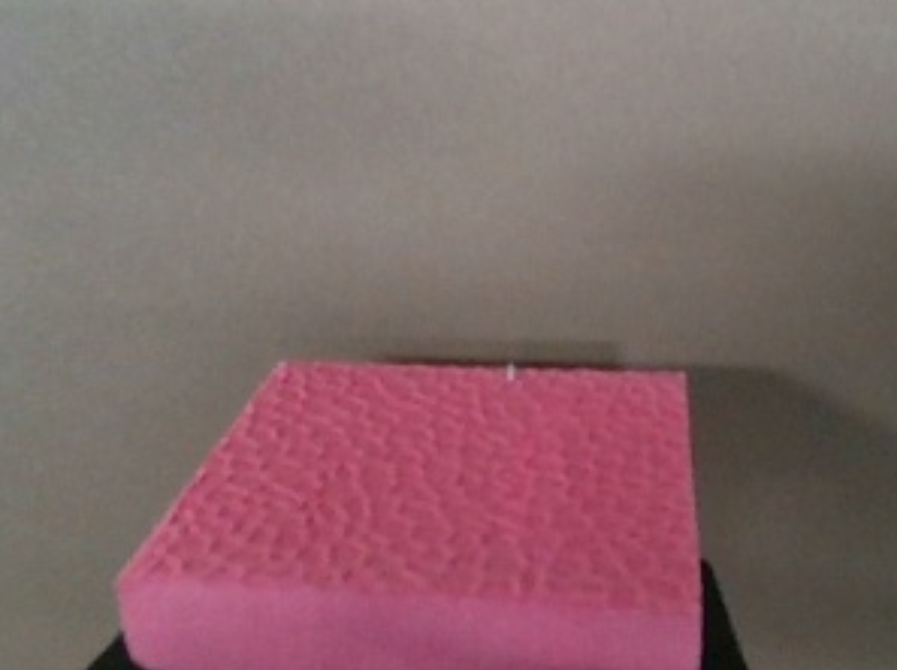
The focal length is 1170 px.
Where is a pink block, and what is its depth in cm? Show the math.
Location: (409, 611)
Opposite edges: (128, 641), (699, 641)
Size in pixels = 699 − 128 = 571 px
Real size ≈ 6.0 cm
Distance from the camera = focal length × real size / size in pixels = 1170 × 6.0 / 571 = 12.3 cm
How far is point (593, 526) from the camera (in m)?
0.13
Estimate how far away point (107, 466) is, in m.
0.20
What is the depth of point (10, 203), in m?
0.19
